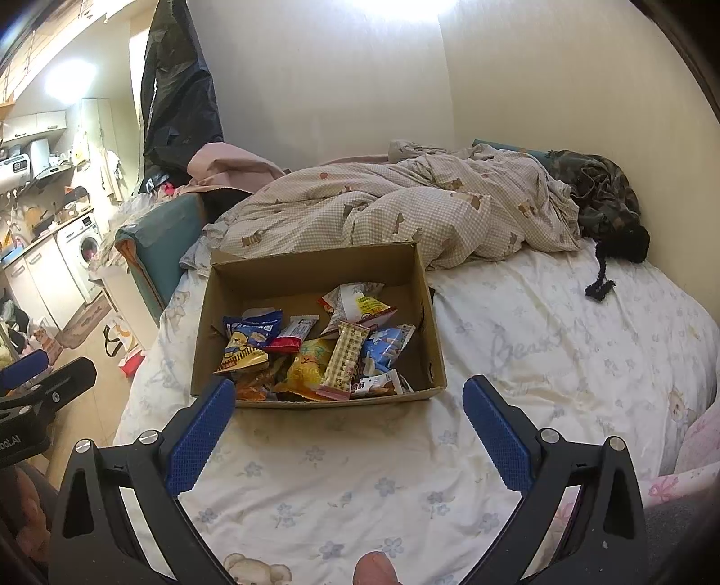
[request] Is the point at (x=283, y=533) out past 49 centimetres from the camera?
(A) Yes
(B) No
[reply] B
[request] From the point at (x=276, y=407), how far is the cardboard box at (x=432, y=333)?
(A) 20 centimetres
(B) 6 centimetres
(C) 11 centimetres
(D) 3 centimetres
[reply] A
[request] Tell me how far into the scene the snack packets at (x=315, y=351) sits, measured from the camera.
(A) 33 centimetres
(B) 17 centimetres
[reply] A
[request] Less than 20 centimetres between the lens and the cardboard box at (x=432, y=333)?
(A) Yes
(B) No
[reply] B
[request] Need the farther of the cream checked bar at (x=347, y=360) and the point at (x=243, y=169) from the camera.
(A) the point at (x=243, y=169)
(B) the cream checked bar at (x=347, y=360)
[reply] A
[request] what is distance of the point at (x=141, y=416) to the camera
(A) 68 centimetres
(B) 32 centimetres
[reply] B
